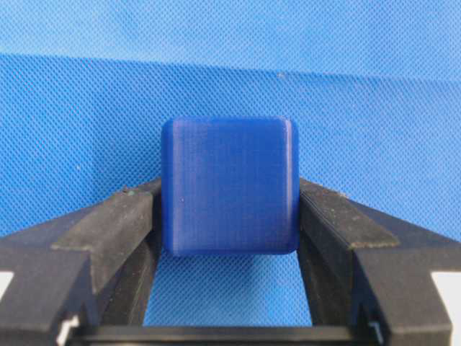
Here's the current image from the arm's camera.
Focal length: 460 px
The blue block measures 4.1 centimetres across.
